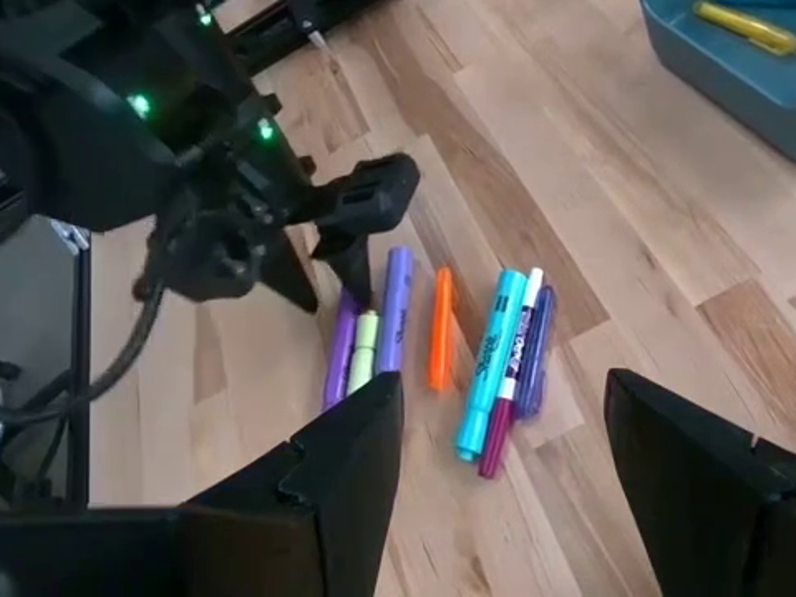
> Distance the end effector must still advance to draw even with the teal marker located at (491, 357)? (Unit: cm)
I'd say 20.1 centimetres.
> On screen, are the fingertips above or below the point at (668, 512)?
The fingertips appear above the point at (668, 512) in the shot.
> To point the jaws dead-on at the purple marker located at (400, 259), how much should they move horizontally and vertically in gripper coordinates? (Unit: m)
Go 0.054 metres left and 0.054 metres down.
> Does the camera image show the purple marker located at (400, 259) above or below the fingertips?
The purple marker located at (400, 259) appears above the fingertips in the camera image.
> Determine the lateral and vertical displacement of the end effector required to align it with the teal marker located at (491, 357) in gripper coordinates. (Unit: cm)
Move 0.9 centimetres right and 9.3 centimetres down.
